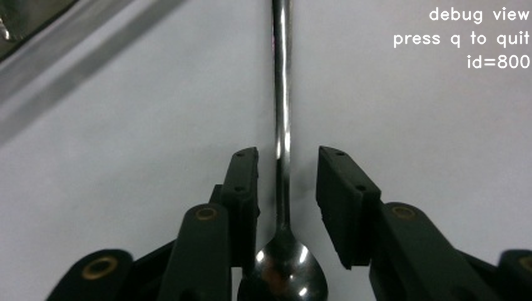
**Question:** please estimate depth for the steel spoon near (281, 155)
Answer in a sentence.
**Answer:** From the viewpoint of this photo, the steel spoon near (281, 155) is 10.5 centimetres away.

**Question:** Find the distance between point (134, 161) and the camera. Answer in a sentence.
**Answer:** The camera sees point (134, 161) at a depth of 11.3 centimetres.

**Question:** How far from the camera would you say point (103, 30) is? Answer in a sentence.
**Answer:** Point (103, 30) has a depth from the camera of 11.2 centimetres.

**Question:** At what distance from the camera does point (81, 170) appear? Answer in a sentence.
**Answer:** The range from the camera to point (81, 170) is 11.2 centimetres.

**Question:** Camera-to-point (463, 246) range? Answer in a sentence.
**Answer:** The z-distance from the camera to point (463, 246) is 12.3 centimetres.

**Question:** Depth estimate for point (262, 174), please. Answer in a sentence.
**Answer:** From the lens, point (262, 174) is about 11.4 centimetres away.

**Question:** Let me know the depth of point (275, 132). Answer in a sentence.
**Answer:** Point (275, 132) lies at roughly 11.7 centimetres from the camera.

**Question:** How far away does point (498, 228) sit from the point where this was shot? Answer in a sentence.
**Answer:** The range from the camera to point (498, 228) is 12.4 centimetres.

